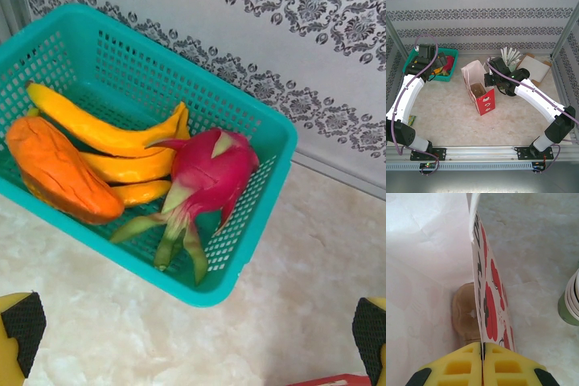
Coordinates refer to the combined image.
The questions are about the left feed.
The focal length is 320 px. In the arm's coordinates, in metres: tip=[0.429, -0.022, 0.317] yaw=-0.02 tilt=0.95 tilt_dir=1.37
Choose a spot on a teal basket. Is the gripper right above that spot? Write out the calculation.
Teal basket: at (282, 141)
Going straight down, the gripper lands at: (129, 344)
Offset right in the picture ~ 0.159 m
Offset up in the picture ~ 0.233 m
Picture right, in the arm's axes = (cos(yaw), sin(yaw)) = (cos(-0.02), sin(-0.02)) = (1.000, -0.020)
Picture up, in the arm's axes = (-sin(yaw), cos(yaw)) = (0.020, 1.000)
Move = offset right * picture right + offset up * picture up = 0.159 * (1.000, -0.020) + 0.233 * (0.020, 1.000) = (0.164, 0.230) m
New position = tip + move = (0.429, -0.022) + (0.164, 0.230) = (0.593, 0.208) m
Length of the move = sqrt(0.164**2 + 0.230**2) = 0.282 m
Lined up (within 0.02 m)? 0.282 >= 0.02, so no
